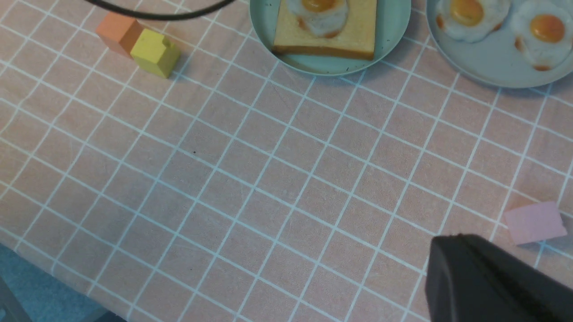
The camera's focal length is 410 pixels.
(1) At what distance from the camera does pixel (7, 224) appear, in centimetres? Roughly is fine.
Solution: ~44 cm.
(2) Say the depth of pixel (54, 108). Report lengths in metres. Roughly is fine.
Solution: ~0.47 m.
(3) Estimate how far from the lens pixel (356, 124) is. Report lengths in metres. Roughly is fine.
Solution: ~0.45 m.
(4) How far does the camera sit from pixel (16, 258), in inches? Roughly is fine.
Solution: ~48 in.
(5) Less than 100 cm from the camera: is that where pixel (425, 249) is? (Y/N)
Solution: Y.
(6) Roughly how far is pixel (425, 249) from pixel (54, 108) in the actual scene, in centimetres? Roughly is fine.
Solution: ~44 cm.
